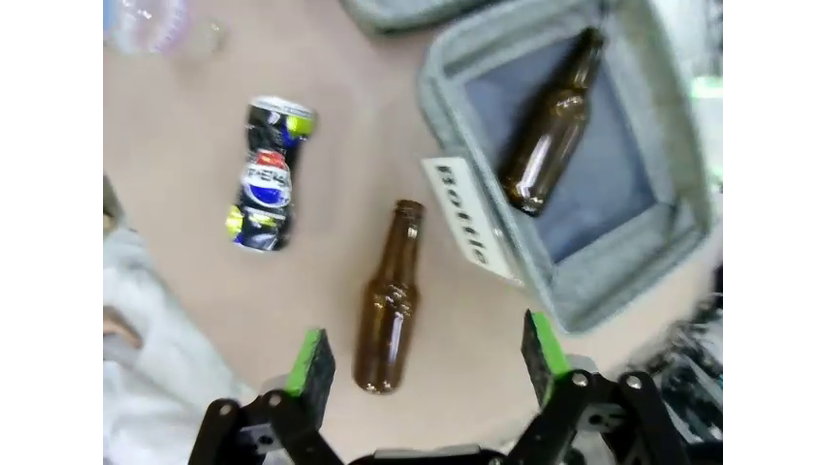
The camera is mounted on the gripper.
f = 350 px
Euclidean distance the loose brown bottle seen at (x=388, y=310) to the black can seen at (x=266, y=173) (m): 0.159
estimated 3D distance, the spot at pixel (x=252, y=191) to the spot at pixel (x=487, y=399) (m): 0.363
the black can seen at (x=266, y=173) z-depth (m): 0.269
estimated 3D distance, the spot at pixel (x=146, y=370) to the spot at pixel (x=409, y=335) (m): 0.363
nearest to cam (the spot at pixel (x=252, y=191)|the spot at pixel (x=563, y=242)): spot at pixel (x=252, y=191)
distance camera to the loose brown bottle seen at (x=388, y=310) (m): 0.310
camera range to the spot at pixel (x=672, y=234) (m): 0.325
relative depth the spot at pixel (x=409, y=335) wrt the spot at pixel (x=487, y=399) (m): -0.081
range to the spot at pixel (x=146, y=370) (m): 0.347
